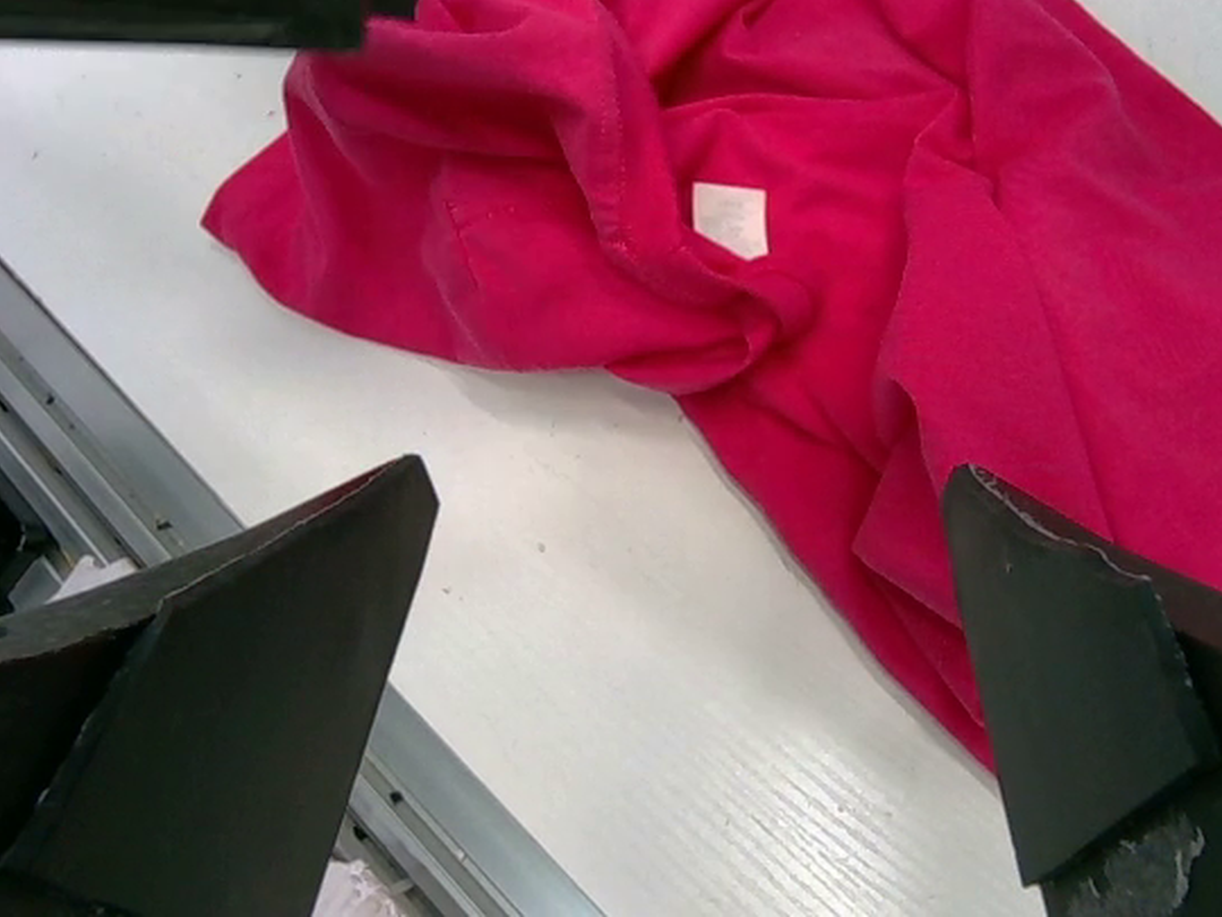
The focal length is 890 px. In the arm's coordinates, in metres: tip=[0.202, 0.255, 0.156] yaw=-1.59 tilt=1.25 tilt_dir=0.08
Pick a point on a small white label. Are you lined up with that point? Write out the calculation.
Small white label: at (729, 213)
Where the gripper would land if it went straight down: (820, 589)
Offset right in the image: about -0.026 m
Offset up in the image: about 0.128 m
Image right, in the arm's axes = (cos(yaw), sin(yaw)) = (cos(-1.59), sin(-1.59)) = (-0.019, -1.000)
Image up, in the arm's axes = (-sin(yaw), cos(yaw)) = (1.000, -0.019)
Move = offset right * image right + offset up * image up = -0.026 * (-0.019, -1.000) + 0.128 * (1.000, -0.019) = (0.128, 0.024) m
Goal = tip + move = (0.202, 0.255) + (0.128, 0.024) = (0.330, 0.279) m
Distance to move = sqrt(0.128^2 + 0.024^2) = 0.130 m
Lined up (within 0.02 m)? 0.130 >= 0.02, so no
